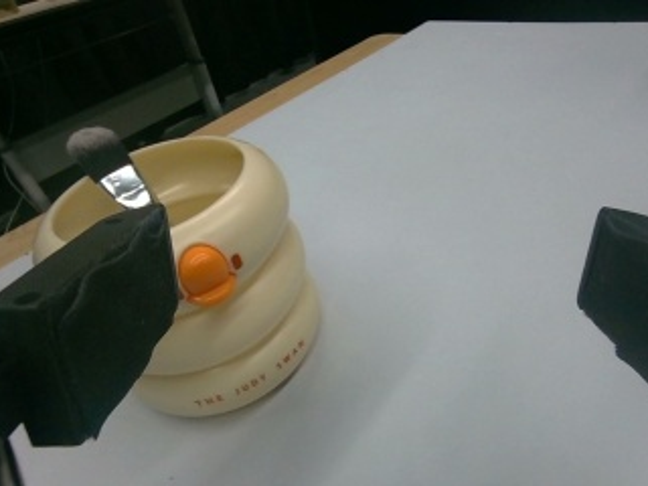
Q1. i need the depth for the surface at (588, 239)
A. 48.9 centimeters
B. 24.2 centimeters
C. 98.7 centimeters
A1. B

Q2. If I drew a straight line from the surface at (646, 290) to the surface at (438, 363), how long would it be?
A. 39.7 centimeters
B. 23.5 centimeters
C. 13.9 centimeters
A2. C

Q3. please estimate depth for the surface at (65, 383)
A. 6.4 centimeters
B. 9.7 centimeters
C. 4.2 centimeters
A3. A

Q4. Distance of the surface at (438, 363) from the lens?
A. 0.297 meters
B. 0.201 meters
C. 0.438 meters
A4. B

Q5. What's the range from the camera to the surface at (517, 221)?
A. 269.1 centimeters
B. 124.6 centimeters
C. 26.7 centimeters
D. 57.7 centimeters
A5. C

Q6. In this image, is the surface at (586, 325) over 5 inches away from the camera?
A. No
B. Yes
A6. B

